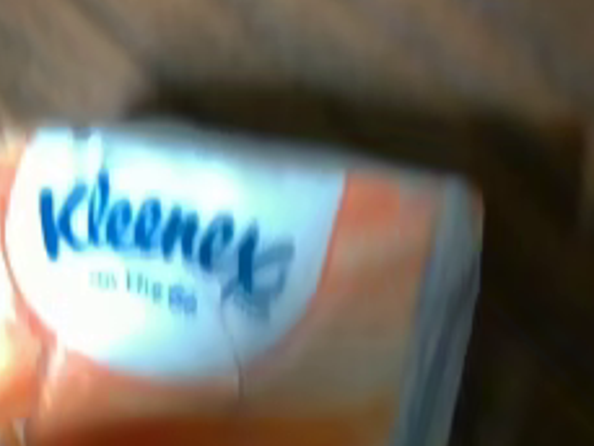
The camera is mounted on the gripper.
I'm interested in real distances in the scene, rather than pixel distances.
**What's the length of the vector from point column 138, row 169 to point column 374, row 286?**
approximately 2.7 cm

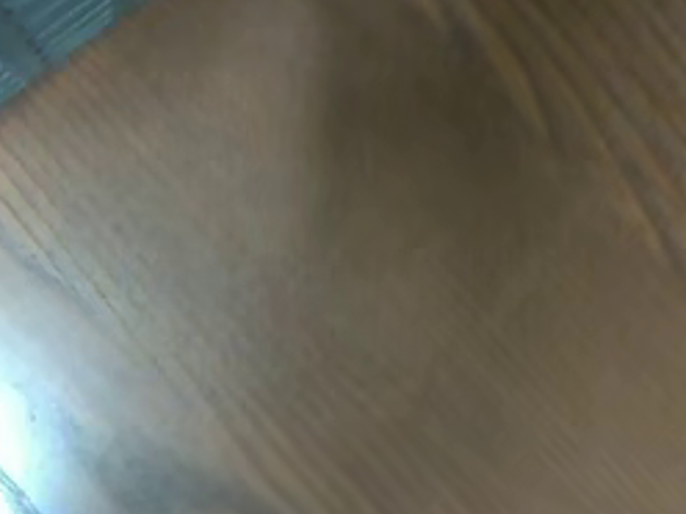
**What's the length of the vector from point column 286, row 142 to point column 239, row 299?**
approximately 6.5 cm

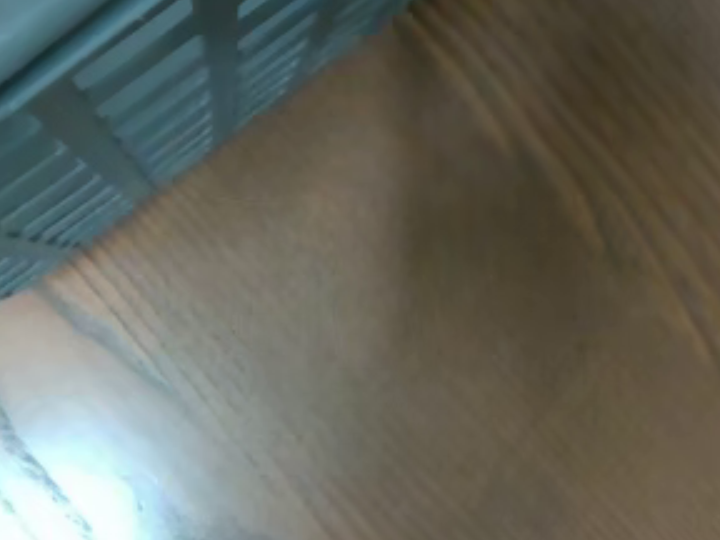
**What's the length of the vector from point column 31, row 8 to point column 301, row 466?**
approximately 26.7 cm

